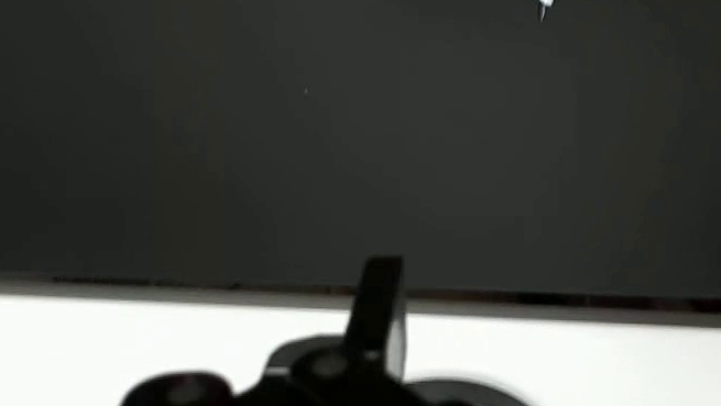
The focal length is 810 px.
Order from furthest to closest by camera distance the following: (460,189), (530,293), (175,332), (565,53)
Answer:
(175,332) > (530,293) > (460,189) > (565,53)

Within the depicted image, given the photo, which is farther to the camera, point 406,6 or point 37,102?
point 37,102

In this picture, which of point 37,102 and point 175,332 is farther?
point 175,332

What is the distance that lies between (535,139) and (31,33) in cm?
30.1

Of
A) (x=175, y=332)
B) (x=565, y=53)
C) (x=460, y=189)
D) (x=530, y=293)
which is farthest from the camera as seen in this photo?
(x=175, y=332)

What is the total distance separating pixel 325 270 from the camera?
1.762 ft

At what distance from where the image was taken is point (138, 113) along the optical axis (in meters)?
0.510

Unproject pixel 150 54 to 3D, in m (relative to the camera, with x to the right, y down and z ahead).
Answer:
(-0.121, -0.087, 0.495)

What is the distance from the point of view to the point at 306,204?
1.708ft

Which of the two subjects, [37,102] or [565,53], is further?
[37,102]

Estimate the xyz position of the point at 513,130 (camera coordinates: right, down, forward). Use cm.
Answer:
(9.4, -4.5, 48.6)

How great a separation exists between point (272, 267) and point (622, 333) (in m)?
0.248

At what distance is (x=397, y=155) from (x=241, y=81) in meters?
0.103

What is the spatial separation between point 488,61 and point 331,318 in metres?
0.217

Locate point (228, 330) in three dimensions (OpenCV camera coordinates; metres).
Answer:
(-0.091, 0.090, 0.588)

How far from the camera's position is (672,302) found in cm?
54.5

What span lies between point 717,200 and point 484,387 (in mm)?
213

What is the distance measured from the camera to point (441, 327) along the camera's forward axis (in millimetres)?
570

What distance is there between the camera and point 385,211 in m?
0.516

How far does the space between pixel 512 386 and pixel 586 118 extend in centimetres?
21.4

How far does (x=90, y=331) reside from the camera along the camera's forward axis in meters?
0.600

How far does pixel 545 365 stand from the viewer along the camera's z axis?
0.571 metres

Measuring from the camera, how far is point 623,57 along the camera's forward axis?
462mm
